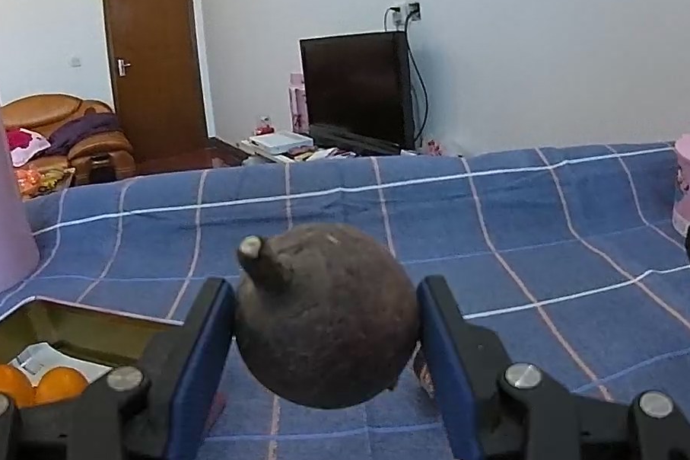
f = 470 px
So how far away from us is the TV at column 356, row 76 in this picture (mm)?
1883 mm.
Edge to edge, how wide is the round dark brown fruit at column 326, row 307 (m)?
0.04 m.
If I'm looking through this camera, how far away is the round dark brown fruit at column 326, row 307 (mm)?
98 mm.
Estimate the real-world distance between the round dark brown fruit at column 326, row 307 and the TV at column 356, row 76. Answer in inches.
72 in.
